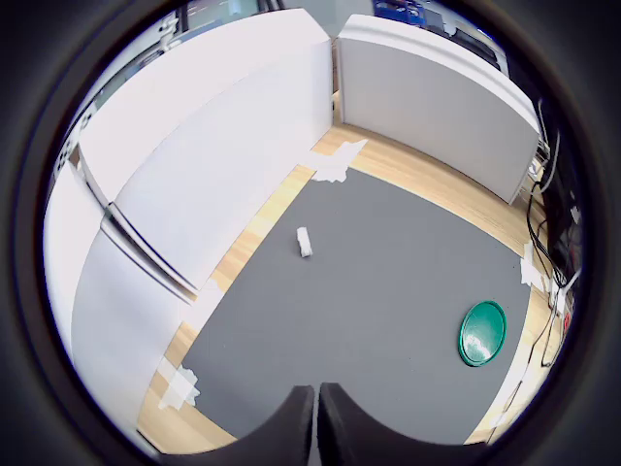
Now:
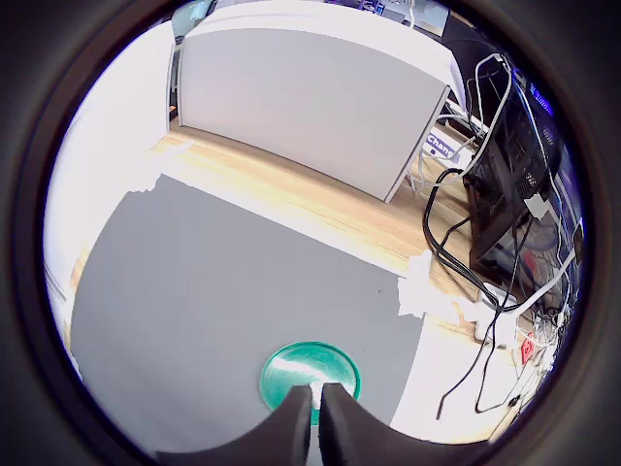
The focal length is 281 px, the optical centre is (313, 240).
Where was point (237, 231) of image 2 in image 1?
[433, 222]
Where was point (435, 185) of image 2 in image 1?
[530, 194]
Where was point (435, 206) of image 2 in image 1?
[531, 208]
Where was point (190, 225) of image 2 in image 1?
[395, 215]
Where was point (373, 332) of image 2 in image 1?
[510, 295]
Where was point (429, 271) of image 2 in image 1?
[532, 255]
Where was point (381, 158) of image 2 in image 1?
[509, 174]
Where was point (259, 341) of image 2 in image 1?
[457, 304]
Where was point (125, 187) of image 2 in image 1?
[301, 175]
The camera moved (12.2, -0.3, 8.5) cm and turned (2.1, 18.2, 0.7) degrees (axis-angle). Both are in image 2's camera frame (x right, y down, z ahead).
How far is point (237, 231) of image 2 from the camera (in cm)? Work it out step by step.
In image 1: (433, 222)
Lens distortion: too large to triangulate
Estimated depth ≈ 27.1 cm
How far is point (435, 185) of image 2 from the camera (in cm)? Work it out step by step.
In image 1: (530, 194)
Lens distortion: too large to triangulate
Estimated depth ≈ 32.7 cm
